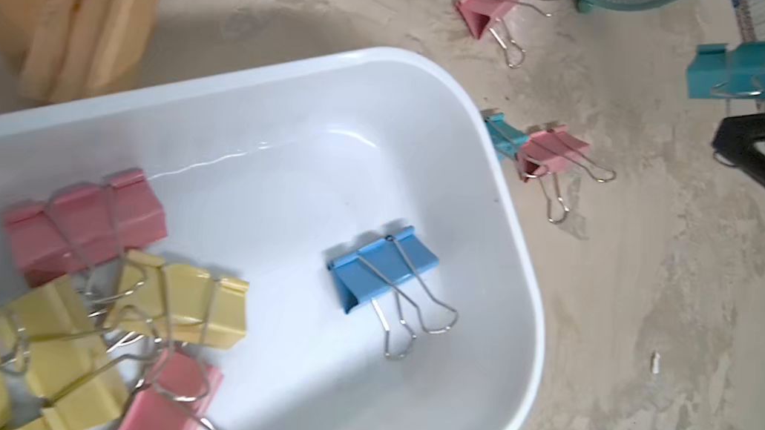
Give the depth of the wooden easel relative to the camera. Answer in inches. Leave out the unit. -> 6.4
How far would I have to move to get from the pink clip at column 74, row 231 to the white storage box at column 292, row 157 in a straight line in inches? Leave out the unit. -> 3.8
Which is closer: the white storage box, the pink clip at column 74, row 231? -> pink clip
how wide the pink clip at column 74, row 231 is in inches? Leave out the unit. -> 1.2
